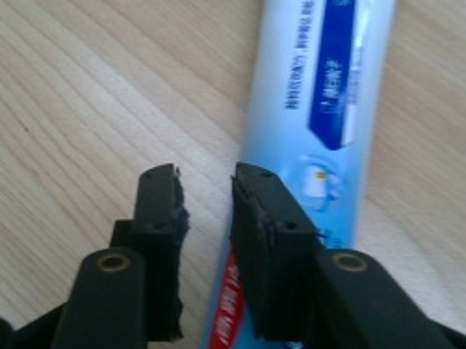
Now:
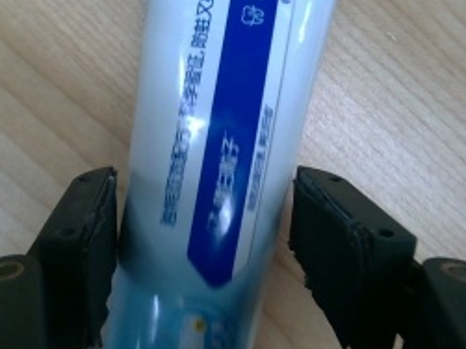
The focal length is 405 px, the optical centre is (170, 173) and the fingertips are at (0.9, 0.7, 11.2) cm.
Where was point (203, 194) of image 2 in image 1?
[317, 90]
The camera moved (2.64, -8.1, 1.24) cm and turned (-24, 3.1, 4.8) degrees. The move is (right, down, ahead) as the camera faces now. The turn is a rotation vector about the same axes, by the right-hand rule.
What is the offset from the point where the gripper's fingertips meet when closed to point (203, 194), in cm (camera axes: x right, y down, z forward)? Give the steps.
Same point in image 1: (317, 90)
Lens distortion: small
Corrected for the turn = (317, 90) rotated by (24, -3.1, -4.8) degrees = (303, -127)
Shift in y = -127 - 194 = -321 px
Pixels from centre = -127 - 173 = -300 px
Depth = (focal length * move down - pixels from centre * move ahead) / shift = (405 * (-8.1) - (-300) * 1.24) / (-321) = (-3280.5 - (-372)) / (-321) = -2908.5 / (-321) = 9.1 cm
Right of the camera = (x - centre x) * depth / focal length = (203 - 170) * 9.1 / 405 = 0.7 cm
Down from the camera = (y - centre y) * depth / focal length = (194 - 173) * 9.1 / 405 = 0.5 cm
From the fingertips = (right, down, depth) - fingertips = (0.7, 0.5, 9.1) - (0.9, 0.7, 11.2) = (-0.2, -0.2, -2.1) cm
Between the fingers? yes
